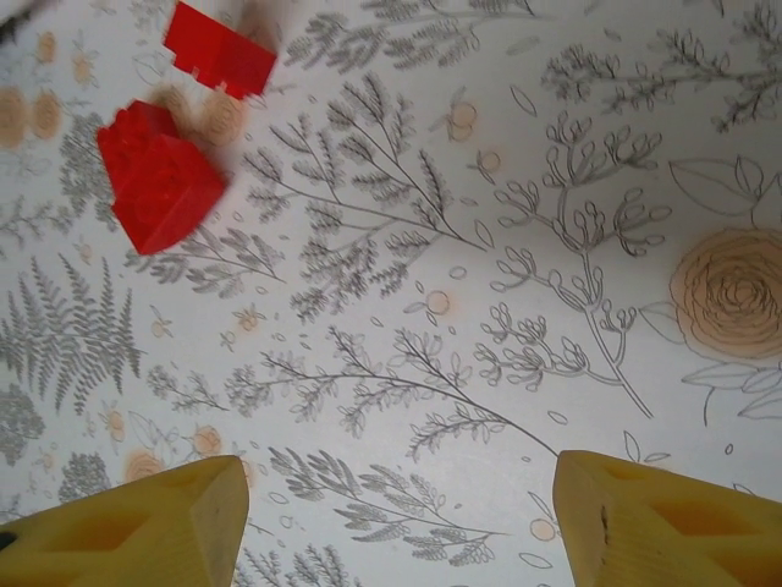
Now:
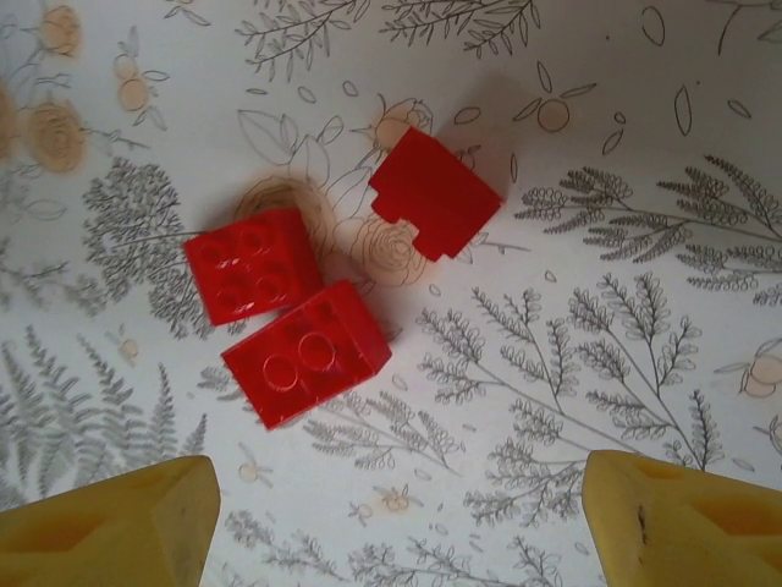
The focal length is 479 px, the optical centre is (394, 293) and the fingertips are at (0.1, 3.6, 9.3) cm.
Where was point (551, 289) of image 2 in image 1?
[314, 107]
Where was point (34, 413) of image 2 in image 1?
[36, 326]
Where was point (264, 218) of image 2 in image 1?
[134, 106]
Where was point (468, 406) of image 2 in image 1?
[280, 219]
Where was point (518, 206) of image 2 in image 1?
[286, 57]
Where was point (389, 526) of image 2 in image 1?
[246, 346]
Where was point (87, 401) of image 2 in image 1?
[64, 304]
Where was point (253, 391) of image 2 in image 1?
[131, 229]
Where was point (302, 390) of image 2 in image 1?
[157, 216]
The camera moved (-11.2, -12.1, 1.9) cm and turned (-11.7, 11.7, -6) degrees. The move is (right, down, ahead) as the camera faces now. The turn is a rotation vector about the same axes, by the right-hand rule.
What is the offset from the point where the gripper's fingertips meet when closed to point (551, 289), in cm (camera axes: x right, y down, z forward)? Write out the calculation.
Match in image 1: (314, 107)
Lens distortion: small
Corrected for the turn = (314, 107) rotated by (11.7, -11.7, 6) degrees = (222, -47)
Shift in y = -47 - 289 = -336 px
Pixels from centre = -47 - 293 = -340 px
Depth = (focal length * move down - pixels from centre * move ahead) / shift = (479 * (-12.1) - (-340) * 1.9) / (-336) = (-5795.9 - (-646)) / (-336) = -5149.9 / (-336) = 15.3 cm
Right of the camera = (x - centre x) * depth / focal length = (551 - 394) * 15.3 / 479 = 5.0 cm
Down from the camera = (y - centre y) * depth / focal length = (289 - 293) * 15.3 / 479 = -0.1 cm
Offset = (right, down, depth) - fingertips = (5.0, -0.1, 15.3) - (0.1, 3.6, 9.3) = (4.9, -3.7, 6.0) cm
Would the fingertips close on that exact spot? no
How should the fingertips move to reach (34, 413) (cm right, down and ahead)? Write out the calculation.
Match in image 1: (36, 326)
Lens distortion: small
Corrected for the turn = (36, 326) rotated by (11.7, -11.7, 6) degrees = (-152, 172)
Shift in y = 172 - 413 = -241 px
Pixels from centre = 172 - 293 = -121 px
Depth = (focal length * move down - pixels from centre * move ahead) / shift = (479 * (-12.1) - (-121) * 1.9) / (-241) = (-5795.9 - (-229.9)) / (-241) = -5566 / (-241) = 23.1 cm
Right of the camera: about -17.6 cm
Down from the camera: about 5.9 cm
Offset = (right, down, depth) - fingertips = (-17.6, 5.9, 23.1) - (0.1, 3.6, 9.3) = (-17.7, 2.3, 13.8) cm
Would the fingertips close on that exact spot? no
